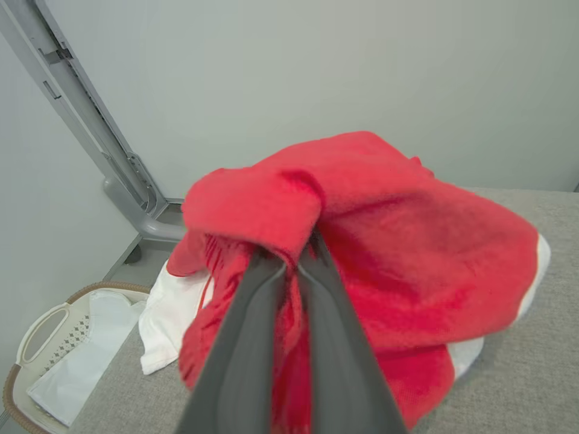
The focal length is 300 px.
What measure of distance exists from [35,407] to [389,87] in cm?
72.8

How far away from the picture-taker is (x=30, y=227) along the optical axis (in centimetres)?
48.4

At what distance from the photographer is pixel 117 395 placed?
7.89 inches

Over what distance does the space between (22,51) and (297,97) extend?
47.4cm

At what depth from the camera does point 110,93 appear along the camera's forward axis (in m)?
0.619

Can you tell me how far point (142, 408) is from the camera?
0.190m

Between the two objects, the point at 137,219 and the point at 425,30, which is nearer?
the point at 425,30

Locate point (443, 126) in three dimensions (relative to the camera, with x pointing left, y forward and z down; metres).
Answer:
(-0.252, 0.482, -0.149)

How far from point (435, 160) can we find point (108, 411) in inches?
22.01

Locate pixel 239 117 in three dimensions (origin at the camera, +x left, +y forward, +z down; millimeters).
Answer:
(98, 579, -198)

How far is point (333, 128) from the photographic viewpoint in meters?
0.541

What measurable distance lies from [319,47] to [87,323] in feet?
2.027

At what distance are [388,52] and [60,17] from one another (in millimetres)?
608

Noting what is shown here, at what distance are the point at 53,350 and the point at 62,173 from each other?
0.315 metres

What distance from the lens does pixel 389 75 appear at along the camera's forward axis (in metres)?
0.450

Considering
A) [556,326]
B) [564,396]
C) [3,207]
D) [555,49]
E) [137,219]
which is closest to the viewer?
[564,396]

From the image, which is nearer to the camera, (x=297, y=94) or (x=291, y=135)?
(x=297, y=94)

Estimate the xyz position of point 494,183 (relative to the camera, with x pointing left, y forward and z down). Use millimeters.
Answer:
(-365, 526, -60)

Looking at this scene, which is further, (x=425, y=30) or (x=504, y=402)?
(x=425, y=30)

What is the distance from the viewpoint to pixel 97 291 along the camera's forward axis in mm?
541

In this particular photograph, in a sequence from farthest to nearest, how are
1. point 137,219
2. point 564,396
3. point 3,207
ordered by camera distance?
point 137,219 → point 3,207 → point 564,396

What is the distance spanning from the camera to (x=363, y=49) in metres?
0.435

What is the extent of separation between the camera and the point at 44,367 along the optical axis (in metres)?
0.465
